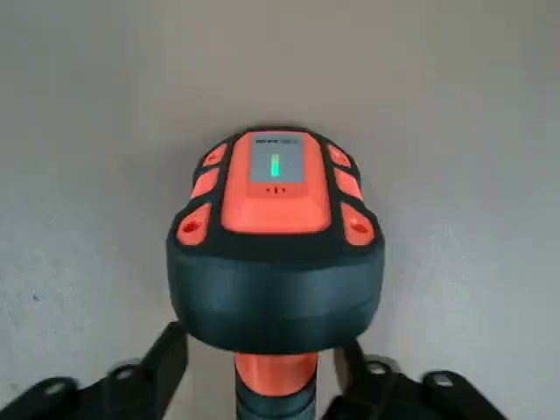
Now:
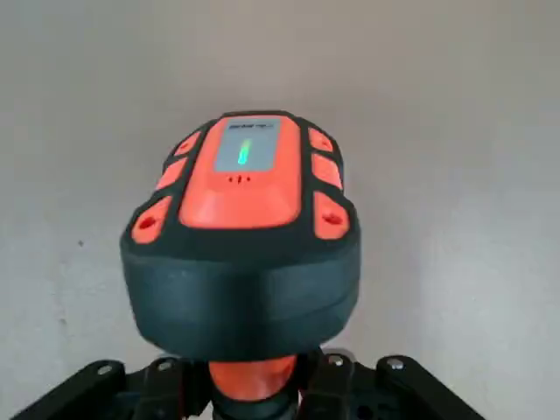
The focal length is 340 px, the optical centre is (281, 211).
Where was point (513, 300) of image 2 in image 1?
[513, 359]
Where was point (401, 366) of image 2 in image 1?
on the gripper
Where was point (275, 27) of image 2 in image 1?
[267, 61]
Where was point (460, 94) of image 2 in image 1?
[470, 144]
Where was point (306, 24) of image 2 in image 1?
[304, 59]
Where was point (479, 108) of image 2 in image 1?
[489, 161]
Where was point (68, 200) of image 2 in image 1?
[21, 251]
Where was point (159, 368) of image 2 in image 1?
on the gripper
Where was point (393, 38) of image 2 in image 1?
[400, 80]
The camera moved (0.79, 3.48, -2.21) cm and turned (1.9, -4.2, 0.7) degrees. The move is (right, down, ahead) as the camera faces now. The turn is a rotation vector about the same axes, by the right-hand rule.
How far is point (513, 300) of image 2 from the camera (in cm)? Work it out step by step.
In image 1: (513, 359)
Lens distortion: small
Without the rotation = (513, 359) rotated by (-1.9, 4.2, -0.7) degrees = (558, 378)
Parallax in y = 378 - 300 = 78 px
Pixels from centre = 378 - 211 = 167 px
Depth = (focal length * move down - pixels from centre * move ahead) / parallax = (340 * 3.48 - 167 * (-2.21)) / 78 = (1183.2 - (-369.07)) / 78 = 1552.27 / 78 = 19.9 cm
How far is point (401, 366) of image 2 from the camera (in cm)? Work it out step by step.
In image 1: it moves with the camera, so can't triangulate
Estimated depth: about 10.1 cm
